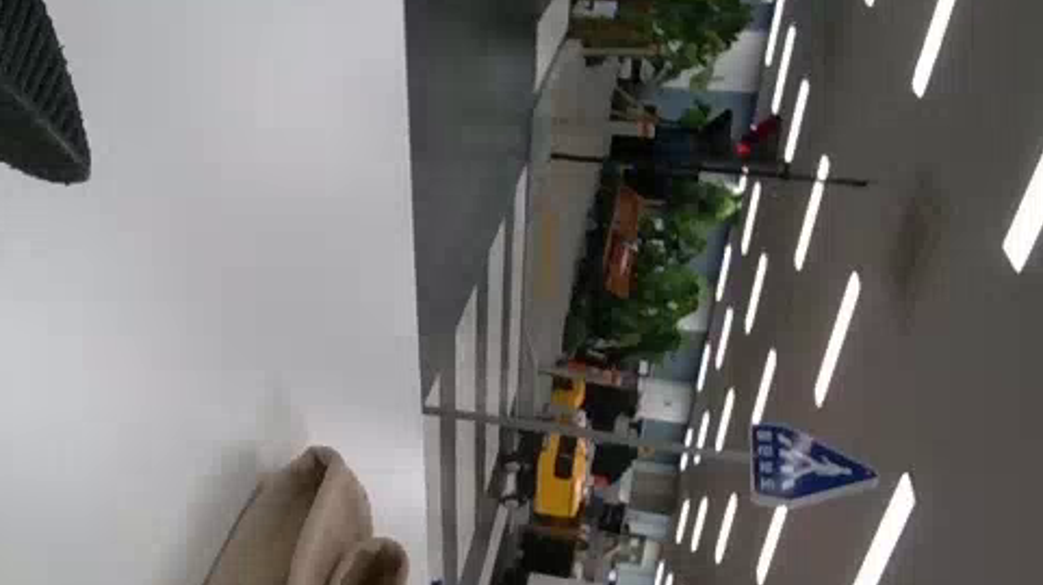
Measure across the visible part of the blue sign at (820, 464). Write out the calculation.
Physical size ≈ 45.0 cm
Edges: (751, 464), (866, 464)
Size in pixels = 866 - 751 = 115 px
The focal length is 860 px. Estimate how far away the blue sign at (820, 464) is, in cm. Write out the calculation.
Distance = focal length × physical size / size in pixels = 860 × 45.0 / 115 = 336.5 cm
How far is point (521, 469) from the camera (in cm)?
767.4
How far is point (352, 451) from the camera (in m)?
0.587
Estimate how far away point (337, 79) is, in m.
0.467
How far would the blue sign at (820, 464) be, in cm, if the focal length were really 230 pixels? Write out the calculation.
Distance = focal length × physical size / size in pixels = 230 × 45.0 / 115 = 90.0 cm
